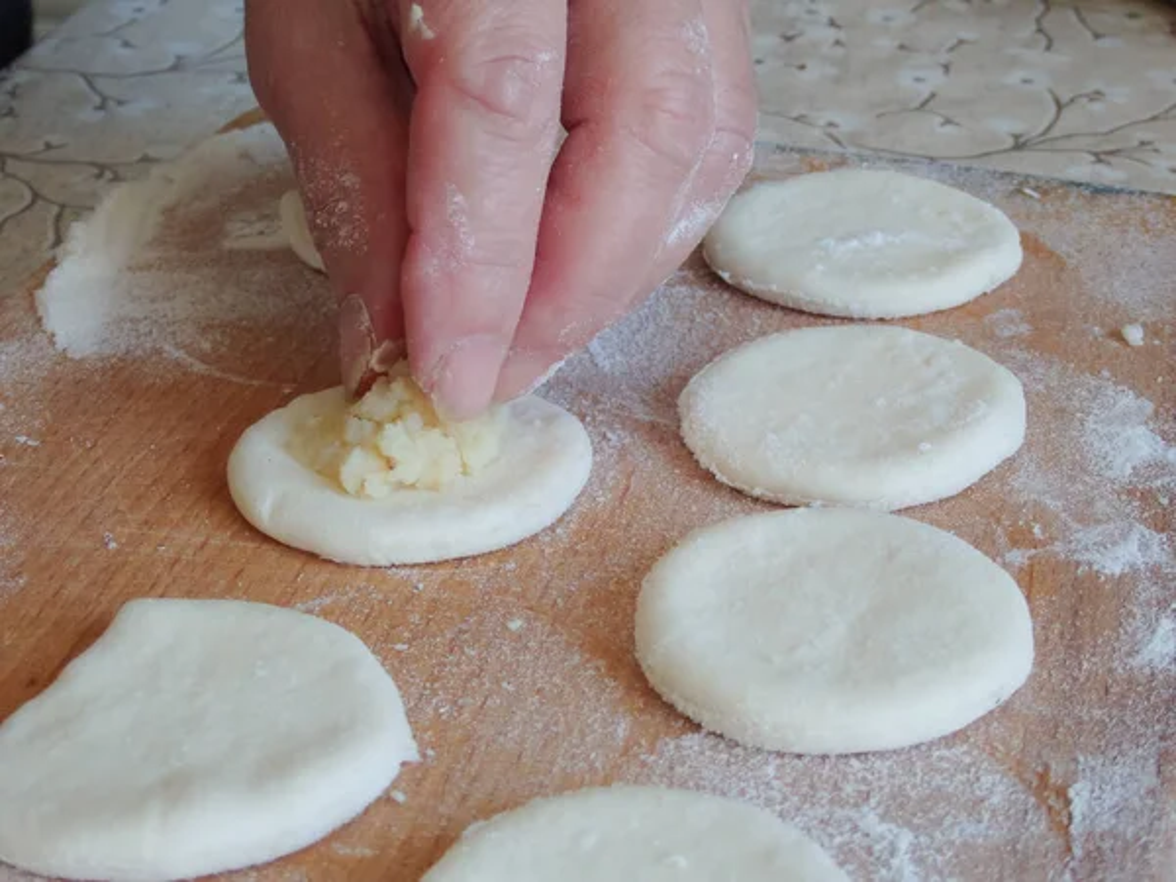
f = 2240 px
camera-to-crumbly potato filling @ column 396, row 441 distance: 39.4 centimetres.
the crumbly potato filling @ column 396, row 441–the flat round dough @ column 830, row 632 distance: 8.4 centimetres.
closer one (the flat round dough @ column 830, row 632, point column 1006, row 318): The flat round dough @ column 830, row 632.
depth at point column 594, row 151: 38.0 centimetres.
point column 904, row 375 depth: 42.8 centimetres.
